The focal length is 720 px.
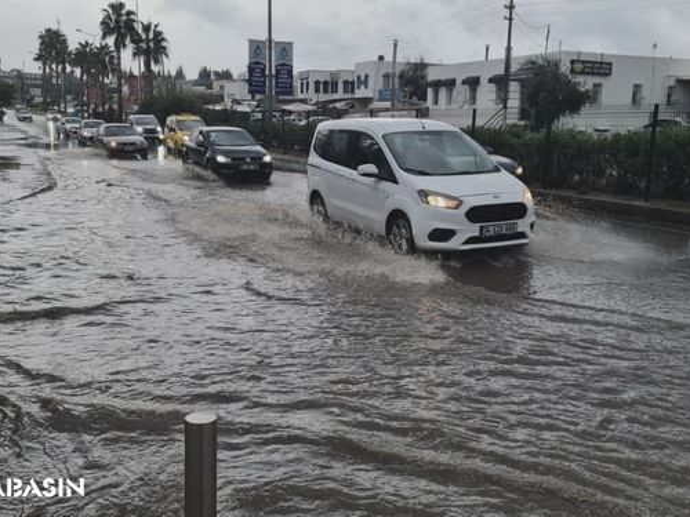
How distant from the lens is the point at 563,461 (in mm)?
4039

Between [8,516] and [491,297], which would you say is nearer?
[8,516]

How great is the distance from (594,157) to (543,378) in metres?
11.0

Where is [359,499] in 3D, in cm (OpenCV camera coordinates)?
(7, 123, 365)

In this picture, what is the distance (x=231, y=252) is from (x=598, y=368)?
5.69 metres

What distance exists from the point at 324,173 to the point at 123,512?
813 cm

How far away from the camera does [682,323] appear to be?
21.8 ft

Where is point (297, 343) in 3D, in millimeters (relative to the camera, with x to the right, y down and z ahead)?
(-400, 718, 6016)

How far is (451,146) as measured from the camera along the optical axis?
999 centimetres

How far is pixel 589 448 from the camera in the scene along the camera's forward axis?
419cm

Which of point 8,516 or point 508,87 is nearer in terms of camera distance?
point 8,516

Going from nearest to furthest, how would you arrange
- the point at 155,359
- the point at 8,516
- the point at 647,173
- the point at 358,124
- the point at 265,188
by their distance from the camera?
the point at 8,516 → the point at 155,359 → the point at 358,124 → the point at 647,173 → the point at 265,188

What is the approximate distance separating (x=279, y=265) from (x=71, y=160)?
20683 mm

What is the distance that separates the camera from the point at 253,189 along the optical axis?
18.0 metres

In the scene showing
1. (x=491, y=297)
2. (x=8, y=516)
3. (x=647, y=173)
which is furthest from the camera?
(x=647, y=173)

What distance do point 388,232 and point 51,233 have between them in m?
5.47

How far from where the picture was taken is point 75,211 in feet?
45.0

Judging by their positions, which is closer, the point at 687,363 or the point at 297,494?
the point at 297,494

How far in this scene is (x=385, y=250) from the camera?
9545 mm

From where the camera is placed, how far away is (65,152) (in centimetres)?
3196

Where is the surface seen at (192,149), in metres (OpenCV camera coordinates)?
(-4.78, -3.42, 22.42)

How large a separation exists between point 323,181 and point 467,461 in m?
7.64

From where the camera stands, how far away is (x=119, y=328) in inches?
251
